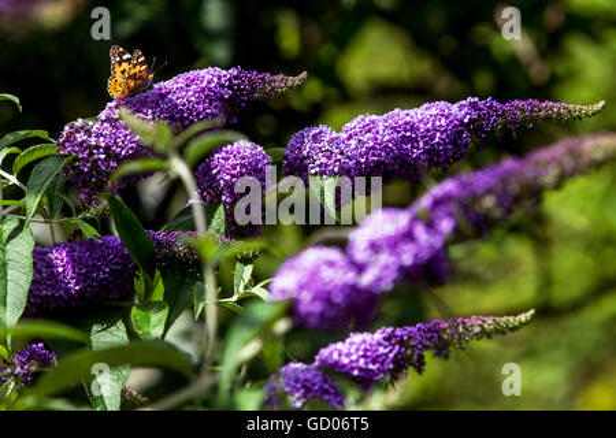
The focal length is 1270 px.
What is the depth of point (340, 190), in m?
0.717
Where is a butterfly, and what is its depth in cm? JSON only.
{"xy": [127, 73], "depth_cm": 79.2}
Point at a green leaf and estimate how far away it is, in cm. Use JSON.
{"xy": [111, 360], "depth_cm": 53.8}
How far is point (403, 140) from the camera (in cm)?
69.8
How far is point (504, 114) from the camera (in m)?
0.721
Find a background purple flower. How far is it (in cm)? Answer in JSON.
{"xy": [408, 346], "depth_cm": 60.2}
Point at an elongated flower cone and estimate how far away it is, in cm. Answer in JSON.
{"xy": [415, 136], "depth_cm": 69.6}
